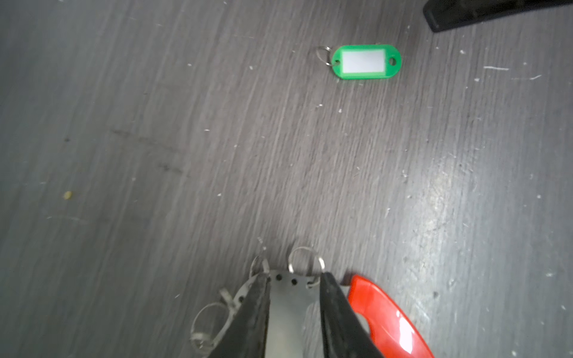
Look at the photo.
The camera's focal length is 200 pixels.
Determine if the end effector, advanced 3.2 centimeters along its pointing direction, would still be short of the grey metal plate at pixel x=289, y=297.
no
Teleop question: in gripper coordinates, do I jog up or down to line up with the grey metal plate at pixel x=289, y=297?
down
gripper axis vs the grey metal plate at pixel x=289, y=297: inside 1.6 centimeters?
no
